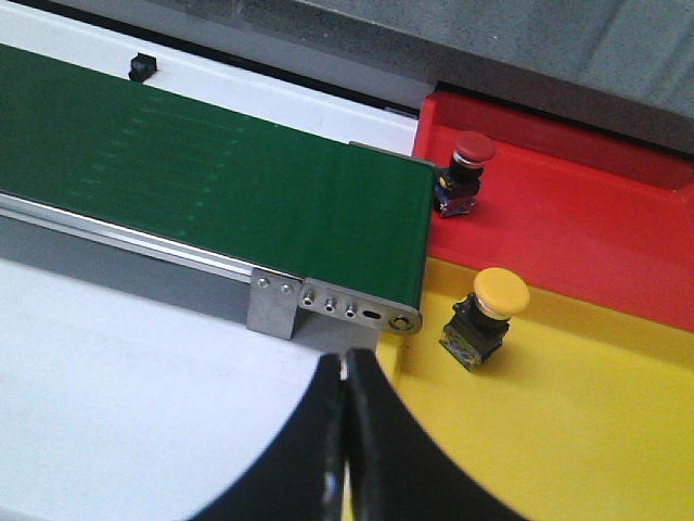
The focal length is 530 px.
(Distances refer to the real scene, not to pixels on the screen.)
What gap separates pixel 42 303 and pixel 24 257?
0.046 metres

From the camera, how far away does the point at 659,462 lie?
37.6 centimetres

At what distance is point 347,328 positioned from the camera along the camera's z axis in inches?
16.02

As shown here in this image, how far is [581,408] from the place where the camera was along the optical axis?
15.51 inches

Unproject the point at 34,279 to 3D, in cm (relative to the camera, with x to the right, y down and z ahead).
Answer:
(-22.1, 2.2, 38.5)

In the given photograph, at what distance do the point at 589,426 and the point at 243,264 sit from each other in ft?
0.887

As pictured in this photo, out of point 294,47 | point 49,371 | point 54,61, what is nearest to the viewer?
point 49,371

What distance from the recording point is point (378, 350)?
1.182ft

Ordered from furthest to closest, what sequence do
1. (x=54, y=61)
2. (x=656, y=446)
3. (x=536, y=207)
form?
(x=536, y=207) > (x=54, y=61) > (x=656, y=446)

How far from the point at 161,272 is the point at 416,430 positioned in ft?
1.181

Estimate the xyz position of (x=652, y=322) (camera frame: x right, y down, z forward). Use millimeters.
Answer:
(242, 59, 422)

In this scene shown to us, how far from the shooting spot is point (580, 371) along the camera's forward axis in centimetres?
41.5

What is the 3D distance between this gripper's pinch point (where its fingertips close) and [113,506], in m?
0.250

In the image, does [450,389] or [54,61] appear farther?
[54,61]

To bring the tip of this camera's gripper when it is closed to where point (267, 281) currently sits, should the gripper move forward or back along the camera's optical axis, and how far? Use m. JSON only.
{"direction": "forward", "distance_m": 0.229}

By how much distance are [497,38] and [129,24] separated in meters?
0.408

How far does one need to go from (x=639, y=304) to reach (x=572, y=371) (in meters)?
0.113

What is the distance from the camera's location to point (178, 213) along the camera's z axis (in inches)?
14.05

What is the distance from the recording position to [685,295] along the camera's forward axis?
0.493 meters

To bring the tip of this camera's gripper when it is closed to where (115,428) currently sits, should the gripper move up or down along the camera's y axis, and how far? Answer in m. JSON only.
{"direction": "down", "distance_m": 0.077}

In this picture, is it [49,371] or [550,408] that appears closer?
[49,371]

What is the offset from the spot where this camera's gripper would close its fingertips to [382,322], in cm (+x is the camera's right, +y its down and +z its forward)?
(2.2, 1.7, 23.4)

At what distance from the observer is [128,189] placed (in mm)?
362

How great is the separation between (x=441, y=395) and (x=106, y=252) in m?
0.273

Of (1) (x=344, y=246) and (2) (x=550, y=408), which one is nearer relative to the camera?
(1) (x=344, y=246)

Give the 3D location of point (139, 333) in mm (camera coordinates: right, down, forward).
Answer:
(-141, 59, 372)

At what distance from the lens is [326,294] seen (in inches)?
13.46
